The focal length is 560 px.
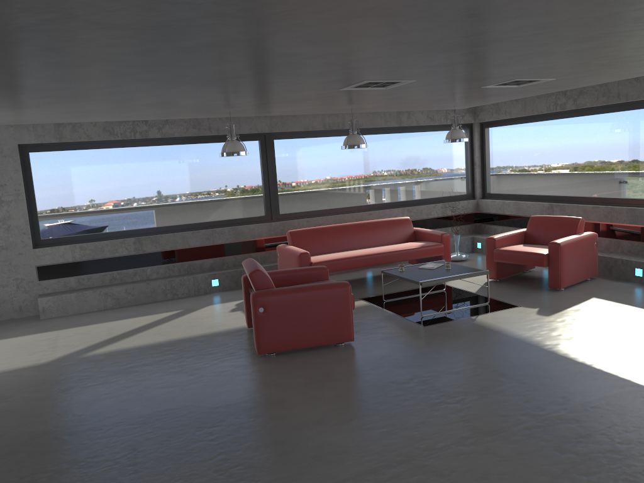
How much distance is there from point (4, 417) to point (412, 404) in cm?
337

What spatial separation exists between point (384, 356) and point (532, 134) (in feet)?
20.0

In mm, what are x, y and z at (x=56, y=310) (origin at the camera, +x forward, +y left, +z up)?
(7935, 3780, -980)

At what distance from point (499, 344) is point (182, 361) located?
321 centimetres

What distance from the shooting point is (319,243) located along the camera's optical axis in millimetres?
8836

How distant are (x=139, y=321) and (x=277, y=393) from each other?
3.36m

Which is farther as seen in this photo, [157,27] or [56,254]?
[56,254]

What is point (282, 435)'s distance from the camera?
4.01m

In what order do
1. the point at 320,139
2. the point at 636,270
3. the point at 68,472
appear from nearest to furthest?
the point at 68,472
the point at 636,270
the point at 320,139

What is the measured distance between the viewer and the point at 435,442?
376 centimetres

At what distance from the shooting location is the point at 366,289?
8286mm

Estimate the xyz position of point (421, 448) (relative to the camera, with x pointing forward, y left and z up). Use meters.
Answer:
(3.70, -0.66, -1.37)

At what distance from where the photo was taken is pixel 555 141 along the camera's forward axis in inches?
367

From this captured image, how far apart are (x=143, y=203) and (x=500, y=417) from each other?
647 centimetres

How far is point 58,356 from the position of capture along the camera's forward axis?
616 cm

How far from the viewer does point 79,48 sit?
309 centimetres

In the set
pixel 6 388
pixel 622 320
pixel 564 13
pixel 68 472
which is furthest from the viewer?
pixel 622 320

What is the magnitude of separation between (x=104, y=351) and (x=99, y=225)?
287cm

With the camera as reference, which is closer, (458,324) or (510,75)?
(510,75)

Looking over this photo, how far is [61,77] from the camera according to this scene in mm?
3955

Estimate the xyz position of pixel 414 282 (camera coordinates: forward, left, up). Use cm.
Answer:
(677, -112, -49)

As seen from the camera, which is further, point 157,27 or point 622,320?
point 622,320

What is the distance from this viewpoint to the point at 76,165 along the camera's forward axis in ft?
27.1
